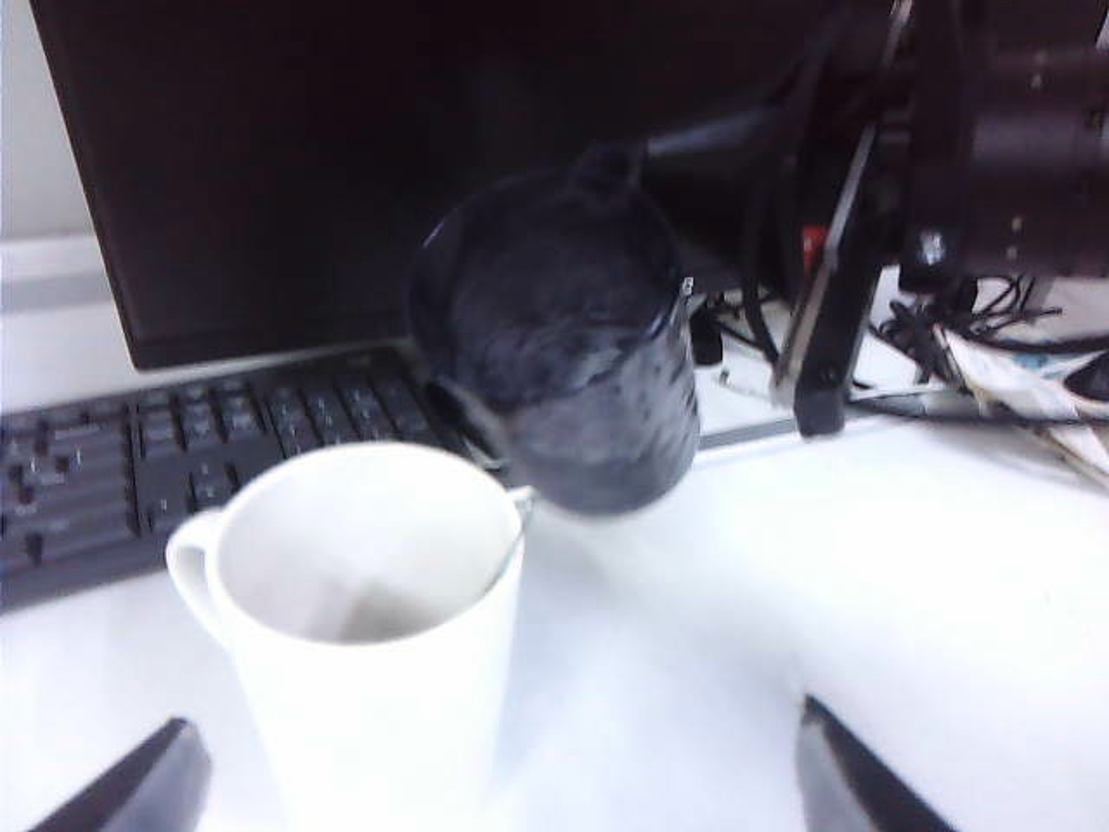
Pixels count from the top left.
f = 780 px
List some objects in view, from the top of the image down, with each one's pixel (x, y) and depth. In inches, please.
1. black monitor: [257, 175]; 12.6 in
2. black keyboard: [92, 493]; 14.4 in
3. white mug: [361, 598]; 10.7 in

